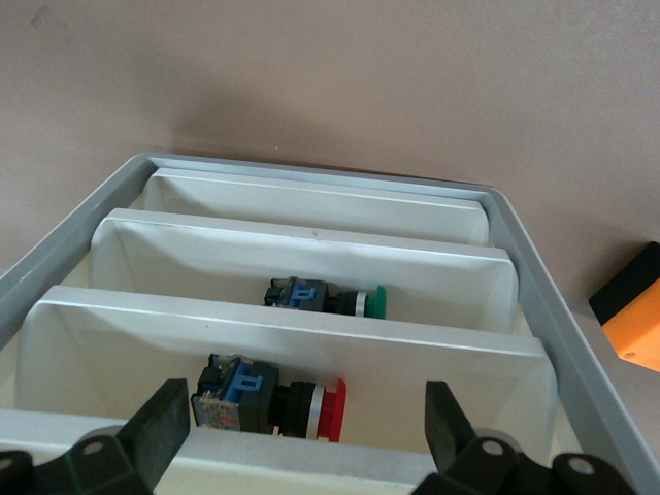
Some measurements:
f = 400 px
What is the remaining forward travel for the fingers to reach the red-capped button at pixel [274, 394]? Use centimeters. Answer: About 4.3 cm.
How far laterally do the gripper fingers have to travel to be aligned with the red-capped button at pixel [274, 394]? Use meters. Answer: Estimate: 0.020 m to the left.
